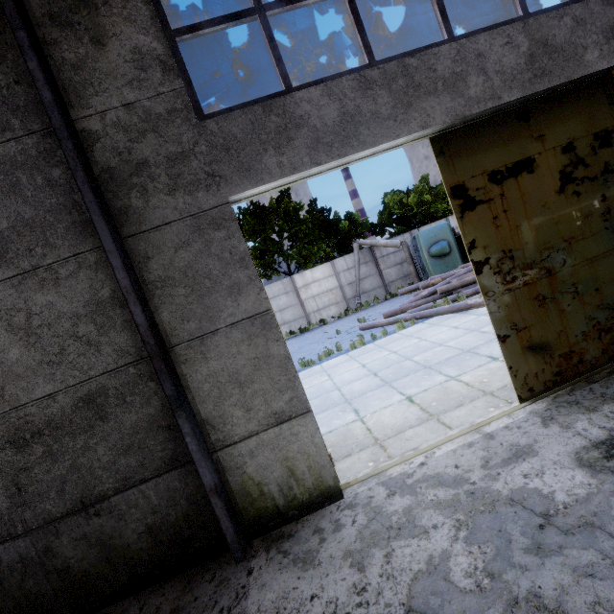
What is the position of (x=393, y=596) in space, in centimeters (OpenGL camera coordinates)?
(71, -237, -251)

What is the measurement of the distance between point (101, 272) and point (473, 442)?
16.2 ft

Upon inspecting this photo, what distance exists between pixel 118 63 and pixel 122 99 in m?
0.39

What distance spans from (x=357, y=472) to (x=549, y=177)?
491cm

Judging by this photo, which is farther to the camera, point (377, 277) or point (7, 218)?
point (377, 277)

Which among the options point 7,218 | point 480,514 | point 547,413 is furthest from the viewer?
point 547,413

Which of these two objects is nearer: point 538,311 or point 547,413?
point 547,413

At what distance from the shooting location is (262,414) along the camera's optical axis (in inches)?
144

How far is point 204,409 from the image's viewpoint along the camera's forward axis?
359 cm

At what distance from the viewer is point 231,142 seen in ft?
11.7

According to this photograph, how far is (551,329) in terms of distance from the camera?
4309 millimetres

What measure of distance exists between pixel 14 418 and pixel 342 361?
807 cm

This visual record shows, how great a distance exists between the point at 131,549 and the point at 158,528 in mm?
372

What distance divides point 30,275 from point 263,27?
3.89 m

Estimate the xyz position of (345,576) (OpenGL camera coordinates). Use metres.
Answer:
(0.36, -2.48, -2.83)

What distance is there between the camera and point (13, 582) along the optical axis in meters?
3.40

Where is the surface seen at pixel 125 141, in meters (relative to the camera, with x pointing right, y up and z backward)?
(-2.03, 1.85, -3.43)

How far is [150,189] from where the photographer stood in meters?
3.47

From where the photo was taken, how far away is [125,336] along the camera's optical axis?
11.4 ft

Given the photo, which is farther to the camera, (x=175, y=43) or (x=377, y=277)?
(x=377, y=277)

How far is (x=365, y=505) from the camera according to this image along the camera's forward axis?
3.58 meters

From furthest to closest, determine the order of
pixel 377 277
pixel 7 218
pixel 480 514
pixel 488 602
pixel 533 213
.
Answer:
pixel 377 277
pixel 533 213
pixel 7 218
pixel 480 514
pixel 488 602

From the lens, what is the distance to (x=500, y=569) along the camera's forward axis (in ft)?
7.92
